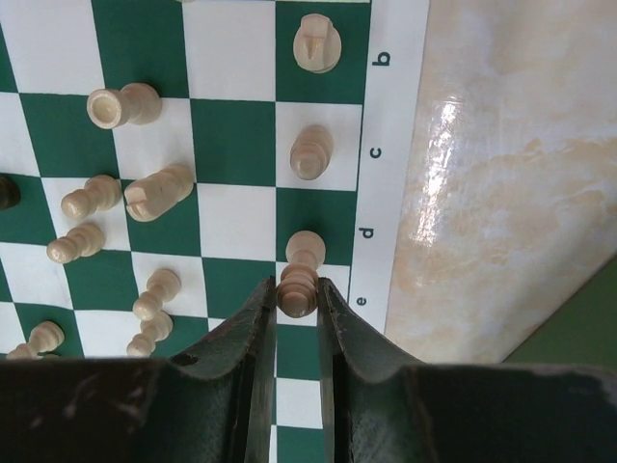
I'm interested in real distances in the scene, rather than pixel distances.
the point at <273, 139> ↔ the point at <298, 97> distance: 2.0 centimetres
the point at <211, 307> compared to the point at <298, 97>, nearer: The point at <298, 97>
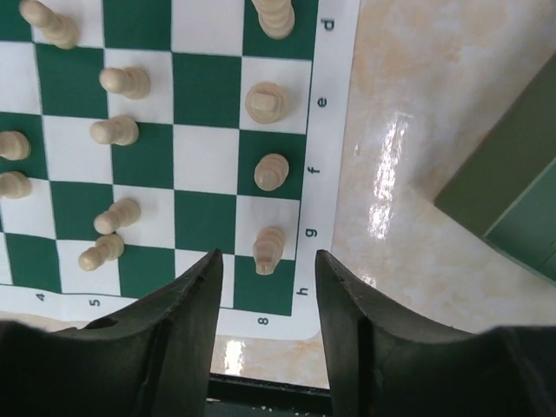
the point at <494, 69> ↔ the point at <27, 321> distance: 32.4 centimetres
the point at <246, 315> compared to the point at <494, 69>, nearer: The point at <494, 69>
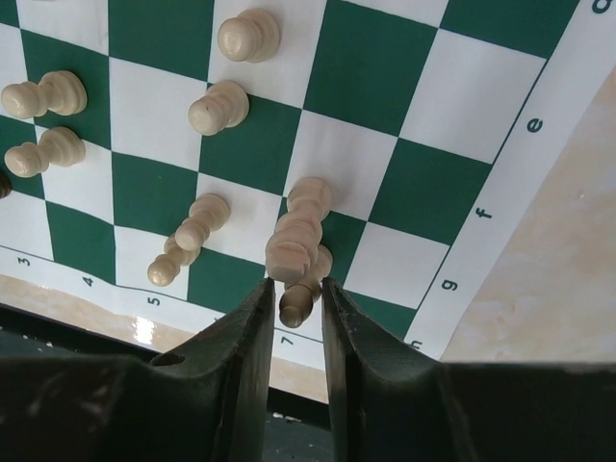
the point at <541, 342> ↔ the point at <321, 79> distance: 15.5 centimetres
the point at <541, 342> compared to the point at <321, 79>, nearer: The point at <321, 79>
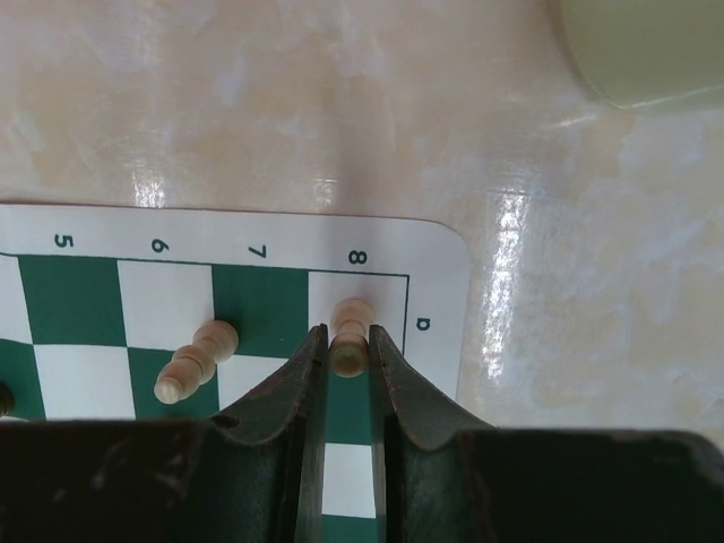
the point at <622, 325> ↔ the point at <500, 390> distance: 5.1 centimetres
